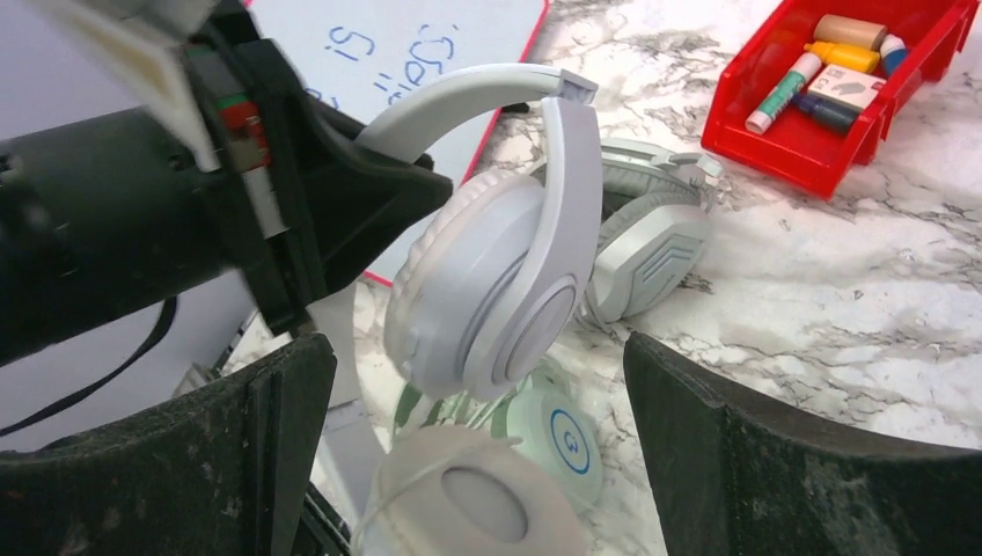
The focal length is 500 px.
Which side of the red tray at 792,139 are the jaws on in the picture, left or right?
left
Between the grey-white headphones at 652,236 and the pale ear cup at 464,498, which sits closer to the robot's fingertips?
the pale ear cup
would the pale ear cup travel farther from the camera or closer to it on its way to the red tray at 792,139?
farther
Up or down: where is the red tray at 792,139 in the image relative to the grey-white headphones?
up
